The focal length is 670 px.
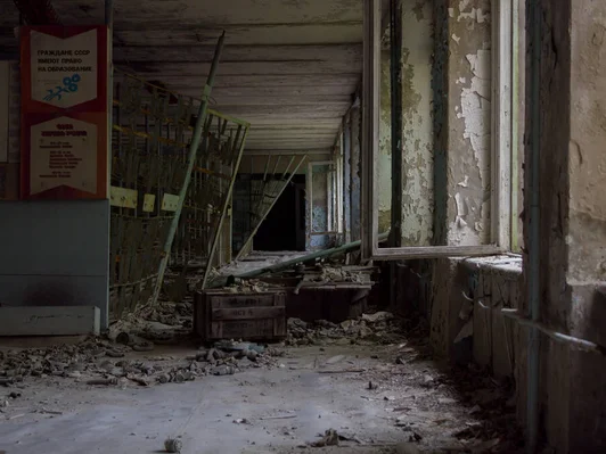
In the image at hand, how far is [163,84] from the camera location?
10.3 meters

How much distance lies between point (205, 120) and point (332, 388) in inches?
200

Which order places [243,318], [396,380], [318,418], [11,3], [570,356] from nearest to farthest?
[570,356] → [318,418] → [396,380] → [243,318] → [11,3]

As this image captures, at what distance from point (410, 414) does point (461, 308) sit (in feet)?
3.75

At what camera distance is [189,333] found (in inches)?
231

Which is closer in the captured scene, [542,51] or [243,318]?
[542,51]

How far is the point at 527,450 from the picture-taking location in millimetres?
2556

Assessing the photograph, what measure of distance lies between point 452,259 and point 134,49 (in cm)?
547

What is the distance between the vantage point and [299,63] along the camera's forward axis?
905 centimetres

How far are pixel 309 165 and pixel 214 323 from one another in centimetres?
1222

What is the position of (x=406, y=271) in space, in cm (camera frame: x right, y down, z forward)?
(96, 42, 629)

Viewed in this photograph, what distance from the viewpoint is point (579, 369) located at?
2.28m

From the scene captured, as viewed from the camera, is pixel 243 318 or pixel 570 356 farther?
pixel 243 318

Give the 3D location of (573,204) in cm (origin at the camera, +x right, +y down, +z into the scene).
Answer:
(95, -8, 236)

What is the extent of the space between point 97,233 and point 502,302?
3.68 meters

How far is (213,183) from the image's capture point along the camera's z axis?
8801 mm

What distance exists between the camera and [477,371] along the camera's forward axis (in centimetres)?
392

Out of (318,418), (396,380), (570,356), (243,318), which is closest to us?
(570,356)

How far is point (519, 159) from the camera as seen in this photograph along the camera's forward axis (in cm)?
440

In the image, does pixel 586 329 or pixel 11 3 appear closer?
pixel 586 329

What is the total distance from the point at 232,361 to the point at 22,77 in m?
3.11

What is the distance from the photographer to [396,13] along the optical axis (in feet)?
19.2

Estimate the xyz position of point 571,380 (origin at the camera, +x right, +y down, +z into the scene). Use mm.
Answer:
(910, 522, 2286)
